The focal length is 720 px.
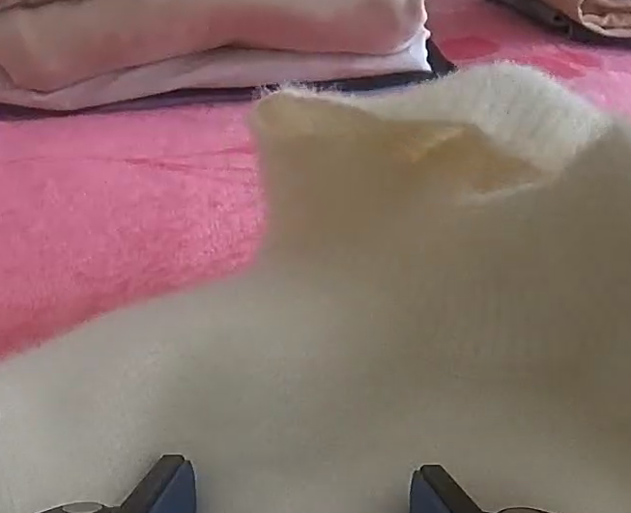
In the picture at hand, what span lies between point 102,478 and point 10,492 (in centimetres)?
2.0

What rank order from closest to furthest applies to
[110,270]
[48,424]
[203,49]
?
[48,424] → [110,270] → [203,49]

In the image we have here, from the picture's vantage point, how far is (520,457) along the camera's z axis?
14.8 centimetres

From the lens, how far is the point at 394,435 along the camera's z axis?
0.505ft

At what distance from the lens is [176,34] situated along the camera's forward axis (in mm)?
380

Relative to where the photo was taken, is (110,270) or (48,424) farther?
(110,270)

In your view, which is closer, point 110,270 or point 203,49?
point 110,270

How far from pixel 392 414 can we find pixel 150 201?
0.17 meters

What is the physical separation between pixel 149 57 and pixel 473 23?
0.897 ft

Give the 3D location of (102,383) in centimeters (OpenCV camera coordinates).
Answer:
(-4.9, 2.9, 16.0)

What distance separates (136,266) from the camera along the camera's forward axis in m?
0.25

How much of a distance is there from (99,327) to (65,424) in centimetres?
3.5

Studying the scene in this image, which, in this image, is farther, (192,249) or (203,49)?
(203,49)

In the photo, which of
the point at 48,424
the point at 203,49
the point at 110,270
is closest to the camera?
the point at 48,424

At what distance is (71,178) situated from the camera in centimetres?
31.3

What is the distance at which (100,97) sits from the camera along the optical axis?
0.39 m

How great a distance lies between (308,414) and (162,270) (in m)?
0.11

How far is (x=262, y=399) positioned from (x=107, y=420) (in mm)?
35

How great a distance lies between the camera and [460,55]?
1.559 ft

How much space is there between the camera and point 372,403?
0.527 feet

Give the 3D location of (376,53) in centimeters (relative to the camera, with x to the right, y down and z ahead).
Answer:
(3.5, -11.7, 40.3)

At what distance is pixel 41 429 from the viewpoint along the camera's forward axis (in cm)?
14.7

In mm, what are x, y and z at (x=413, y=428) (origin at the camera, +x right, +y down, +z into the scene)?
(22, 38, 155)
